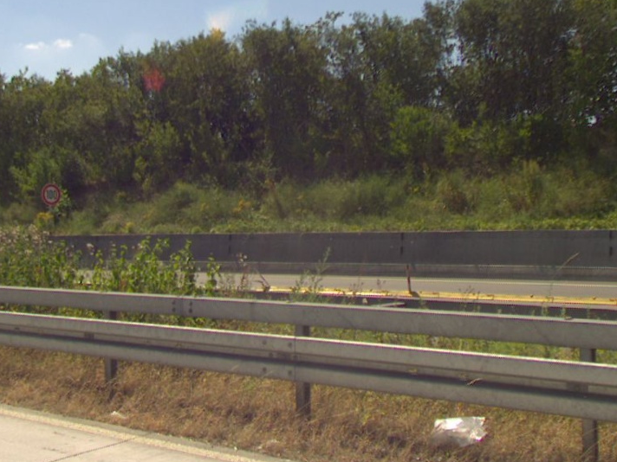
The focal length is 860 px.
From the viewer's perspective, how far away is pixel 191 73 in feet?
95.9

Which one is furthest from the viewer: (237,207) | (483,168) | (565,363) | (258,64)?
(258,64)

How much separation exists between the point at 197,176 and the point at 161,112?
432cm

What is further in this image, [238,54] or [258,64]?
[238,54]

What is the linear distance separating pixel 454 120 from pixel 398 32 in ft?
13.2

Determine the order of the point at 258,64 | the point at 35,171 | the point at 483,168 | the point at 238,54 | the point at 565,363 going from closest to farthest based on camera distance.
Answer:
the point at 565,363 < the point at 483,168 < the point at 258,64 < the point at 238,54 < the point at 35,171

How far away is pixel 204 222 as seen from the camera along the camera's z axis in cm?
2625

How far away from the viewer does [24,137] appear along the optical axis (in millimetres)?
34216

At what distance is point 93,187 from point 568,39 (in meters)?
16.7

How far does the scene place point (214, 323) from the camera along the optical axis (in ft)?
25.3

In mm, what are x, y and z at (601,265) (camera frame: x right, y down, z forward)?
(6251, 712, 19904)

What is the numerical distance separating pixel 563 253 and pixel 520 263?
955 millimetres

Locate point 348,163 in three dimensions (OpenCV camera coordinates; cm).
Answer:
(113, -198, 2611)

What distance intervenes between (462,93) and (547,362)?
20491mm

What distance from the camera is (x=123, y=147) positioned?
30.6 m

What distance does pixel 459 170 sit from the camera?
2358 centimetres

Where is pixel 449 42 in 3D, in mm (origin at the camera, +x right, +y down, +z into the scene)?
(4112, -5485, 26605)

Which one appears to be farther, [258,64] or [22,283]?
[258,64]

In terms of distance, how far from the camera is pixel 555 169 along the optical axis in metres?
22.9

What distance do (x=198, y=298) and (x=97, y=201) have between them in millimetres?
23219

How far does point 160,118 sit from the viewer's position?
3191 centimetres

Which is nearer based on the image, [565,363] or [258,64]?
[565,363]

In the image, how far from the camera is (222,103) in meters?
29.5
